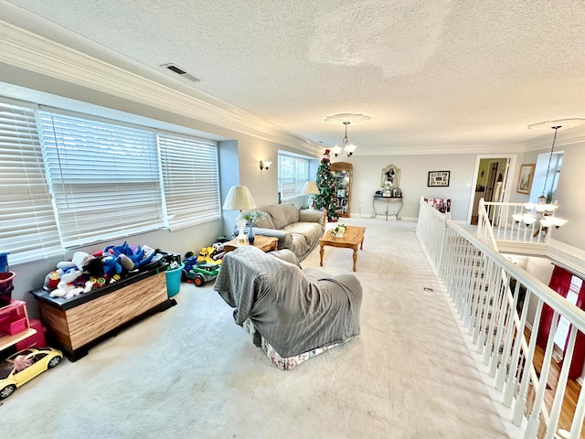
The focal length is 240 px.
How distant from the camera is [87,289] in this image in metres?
2.02

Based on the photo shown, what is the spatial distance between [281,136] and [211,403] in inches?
185

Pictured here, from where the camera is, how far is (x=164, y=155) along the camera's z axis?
328 cm

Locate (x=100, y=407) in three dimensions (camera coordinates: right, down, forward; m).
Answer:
(-1.25, 1.23, 1.55)

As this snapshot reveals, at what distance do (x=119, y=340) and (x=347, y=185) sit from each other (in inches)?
298

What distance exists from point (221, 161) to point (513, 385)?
4.30 m

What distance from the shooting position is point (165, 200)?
131 inches

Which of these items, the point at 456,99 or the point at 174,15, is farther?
the point at 456,99

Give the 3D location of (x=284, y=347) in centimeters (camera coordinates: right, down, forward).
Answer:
(-6, 95, 177)

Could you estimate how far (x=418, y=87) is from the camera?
2453 millimetres

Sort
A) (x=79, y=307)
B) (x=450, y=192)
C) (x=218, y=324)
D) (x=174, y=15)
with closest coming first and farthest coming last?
(x=174, y=15), (x=79, y=307), (x=218, y=324), (x=450, y=192)

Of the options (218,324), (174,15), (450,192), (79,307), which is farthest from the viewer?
(450,192)

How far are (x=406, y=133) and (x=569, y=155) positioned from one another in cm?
296

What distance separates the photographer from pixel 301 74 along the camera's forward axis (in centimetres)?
218

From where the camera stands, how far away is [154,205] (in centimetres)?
322

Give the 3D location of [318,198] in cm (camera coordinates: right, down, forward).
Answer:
(81, -67, 740)

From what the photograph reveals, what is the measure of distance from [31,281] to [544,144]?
29.6 feet

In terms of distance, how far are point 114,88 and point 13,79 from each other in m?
0.67

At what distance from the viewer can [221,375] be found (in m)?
1.79

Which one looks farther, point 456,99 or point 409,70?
point 456,99

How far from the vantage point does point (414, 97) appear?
2.76 m

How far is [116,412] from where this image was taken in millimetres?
1517

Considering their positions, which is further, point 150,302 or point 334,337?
point 150,302
